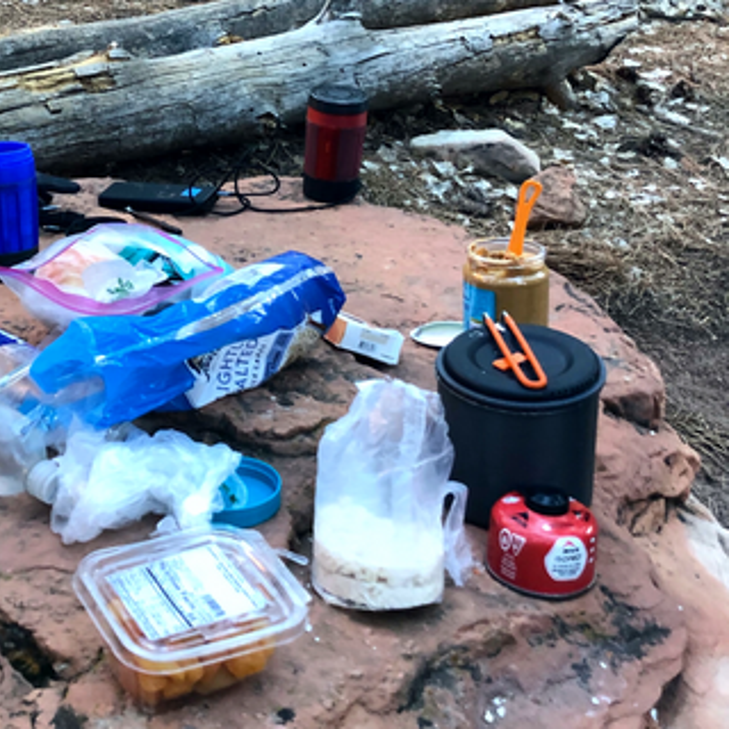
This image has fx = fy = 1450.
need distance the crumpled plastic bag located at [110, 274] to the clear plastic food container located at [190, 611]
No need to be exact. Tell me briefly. Around 0.6 metres, point to point.
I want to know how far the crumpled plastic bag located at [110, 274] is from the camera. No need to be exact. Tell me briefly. 1.6 metres or so.
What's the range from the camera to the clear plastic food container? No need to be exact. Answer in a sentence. It's about 1.1 metres away.
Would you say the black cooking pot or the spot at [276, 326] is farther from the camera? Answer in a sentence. The spot at [276, 326] is further away.
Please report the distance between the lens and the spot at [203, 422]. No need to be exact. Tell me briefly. Approximately 1.5 metres.
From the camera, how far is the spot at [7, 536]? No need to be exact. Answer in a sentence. It's roughly 1.3 metres from the lens.
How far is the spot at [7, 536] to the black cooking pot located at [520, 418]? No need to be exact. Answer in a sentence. That's roughly 0.5 metres.
